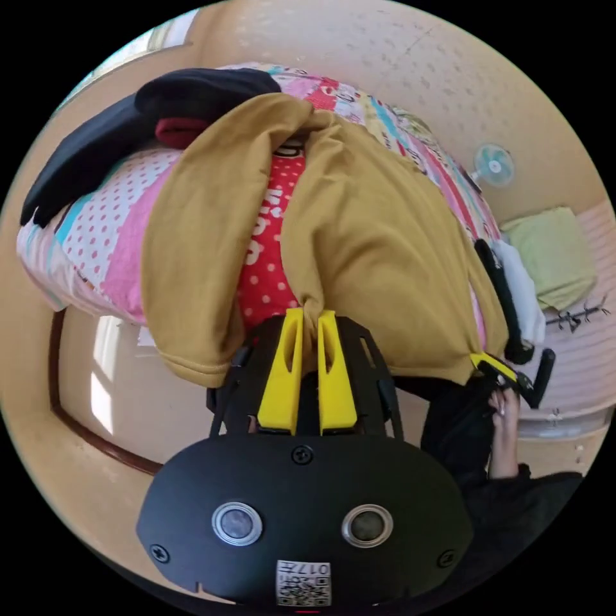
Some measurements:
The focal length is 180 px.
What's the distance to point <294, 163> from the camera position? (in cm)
I'd estimate 24.5 cm.
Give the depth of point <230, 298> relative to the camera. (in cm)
It's roughly 15.8 cm from the lens.
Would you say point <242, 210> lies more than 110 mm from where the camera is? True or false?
True
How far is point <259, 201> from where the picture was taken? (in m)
The depth is 0.185 m.
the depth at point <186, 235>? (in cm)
The camera is 15.2 cm from point <186, 235>.
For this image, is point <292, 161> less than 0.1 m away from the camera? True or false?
False
